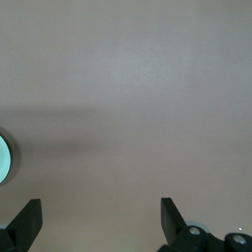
Operator: What's the range from the camera to point <113, 54>?
Robot: 21.2 inches
Operator: Say the depth of point <238, 117>.
Robot: 23.9 inches
Operator: At what distance from the camera does point <109, 147> appear?
Robot: 23.0 inches
Operator: From the camera, how far is point <14, 90>?
Robot: 20.8 inches
Operator: Let me know the depth of point <144, 43>.
Robot: 21.3 inches
Operator: What depth would a depth sensor at the camera report for point <3, 38>?
Robot: 19.8 inches
Operator: How far back from the lens is point <116, 51>?
Robot: 21.2 inches
